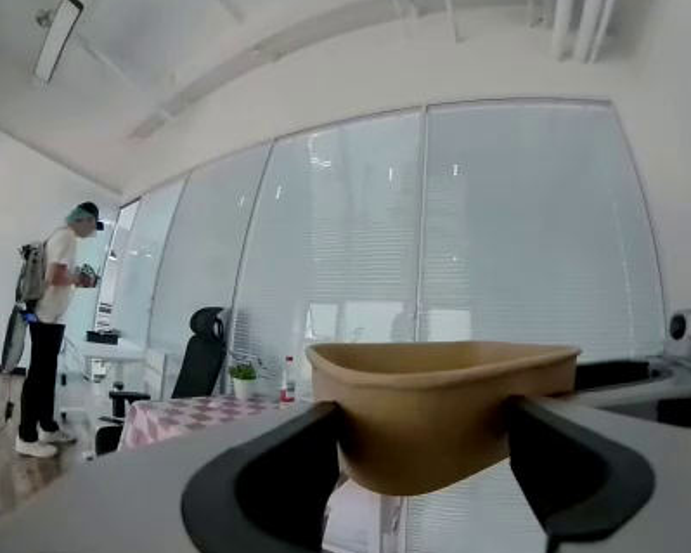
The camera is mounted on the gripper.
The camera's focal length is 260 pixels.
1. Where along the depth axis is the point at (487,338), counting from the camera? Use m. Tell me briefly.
Measured from the camera, the point at (487,338) is 0.92 m away.
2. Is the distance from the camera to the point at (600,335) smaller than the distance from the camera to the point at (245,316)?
yes
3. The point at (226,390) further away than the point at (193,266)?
no
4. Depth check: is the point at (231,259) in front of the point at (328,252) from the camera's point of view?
no
